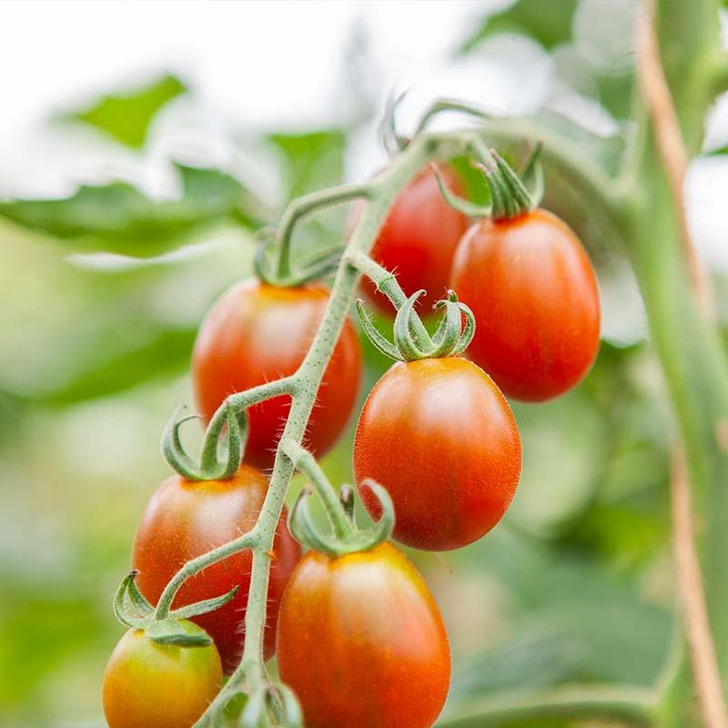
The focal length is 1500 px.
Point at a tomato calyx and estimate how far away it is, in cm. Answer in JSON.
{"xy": [169, 623], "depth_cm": 27.9}
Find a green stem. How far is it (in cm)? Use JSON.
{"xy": [309, 383], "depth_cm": 29.3}
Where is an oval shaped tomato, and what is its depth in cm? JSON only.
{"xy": [201, 532], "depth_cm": 30.2}
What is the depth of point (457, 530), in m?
0.293
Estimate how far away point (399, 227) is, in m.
0.391
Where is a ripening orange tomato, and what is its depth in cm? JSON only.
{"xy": [439, 451], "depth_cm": 28.7}
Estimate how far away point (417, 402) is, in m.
0.286
